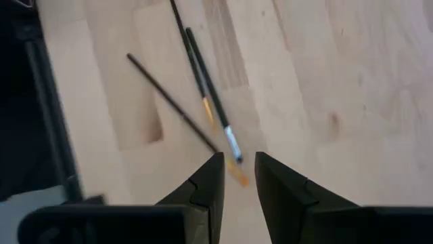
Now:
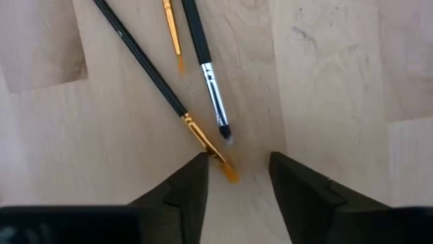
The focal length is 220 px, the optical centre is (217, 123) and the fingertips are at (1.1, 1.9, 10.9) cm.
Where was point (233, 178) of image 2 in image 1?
[245, 184]
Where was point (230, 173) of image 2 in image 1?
[243, 181]
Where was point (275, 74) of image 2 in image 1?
[260, 128]
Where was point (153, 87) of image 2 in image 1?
[200, 142]
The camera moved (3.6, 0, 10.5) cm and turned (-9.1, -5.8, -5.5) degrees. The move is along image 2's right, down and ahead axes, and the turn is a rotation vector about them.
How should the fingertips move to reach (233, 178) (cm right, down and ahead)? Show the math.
In image 1: (245, 184)
Lens distortion: small
With the camera's turn undone = (245, 184) rotated by (9.1, 5.8, 5.5) degrees = (262, 152)
Parallax in x = 262 - 233 = 29 px
Pixels from centre = 262 - 217 = 45 px
Depth = (focal length × move right - pixels from centre × move ahead) / parallax = (220 × 3.6 - 45 × 10.5) / 29 = (792 - 472.5) / 29 = 319.5 / 29 = 11.0 cm
Right of the camera = (x - centre x) × depth / focal length = (233 - 217) × 11.0 / 220 = 0.8 cm
Down from the camera = (y - centre y) × depth / focal length = (178 - 123) × 11.0 / 220 = 2.8 cm
From the fingertips = (right, down, depth) - fingertips = (0.8, 2.8, 11.0) - (1.1, 1.9, 10.9) = (-0.3, 0.9, 0.1) cm
If I closed now, would that point be between the fingertips? yes
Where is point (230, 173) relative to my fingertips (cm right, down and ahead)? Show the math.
In image 1: (243, 181)
Lens distortion: small
With the camera's turn undone = (243, 181) rotated by (9.1, 5.8, 5.5) degrees = (261, 149)
Parallax in x = 261 - 230 = 31 px
Pixels from centre = 261 - 217 = 44 px
Depth = (focal length × move right - pixels from centre × move ahead) / parallax = (220 × 3.6 - 44 × 10.5) / 31 = (792 - 462) / 31 = 330 / 31 = 10.6 cm
Right of the camera = (x - centre x) × depth / focal length = (230 - 217) × 10.6 / 220 = 0.6 cm
Down from the camera = (y - centre y) × depth / focal length = (173 - 123) × 10.6 / 220 = 2.4 cm
From the fingertips = (right, down, depth) - fingertips = (0.6, 2.4, 10.6) - (1.1, 1.9, 10.9) = (-0.5, 0.5, -0.3) cm
If I closed now, would that point be between the fingertips? yes
